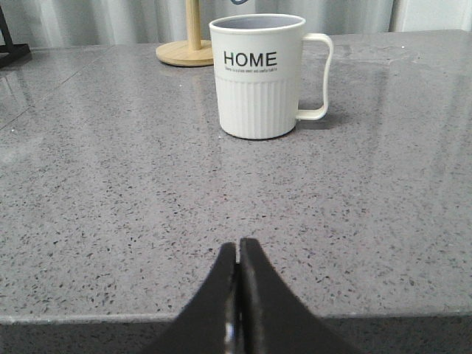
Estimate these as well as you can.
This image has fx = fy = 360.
Is the gripper going to be short of the cup near (259, 74) even after moving 0.1 meters in the direction it points? Write 1 for yes and 0 for no.
1
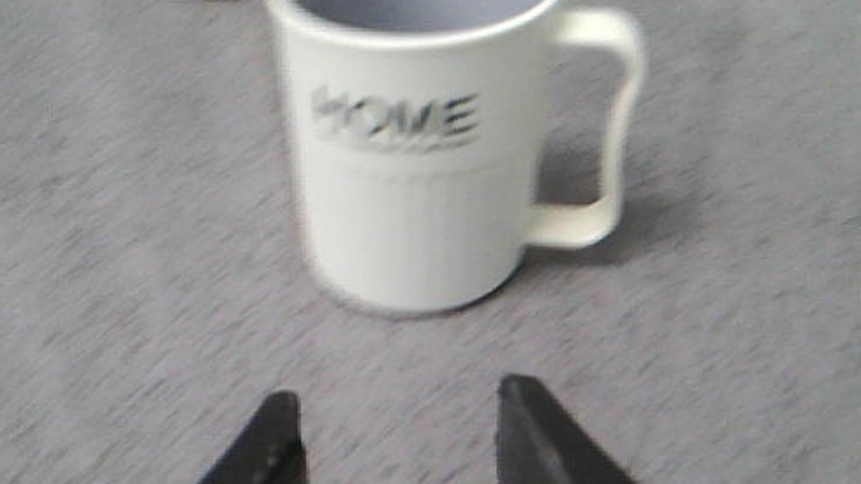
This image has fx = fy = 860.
Is the gripper going to be short of the cup even after moving 0.18 meters in the direction it points? Write 1 for yes and 0 for no.
0
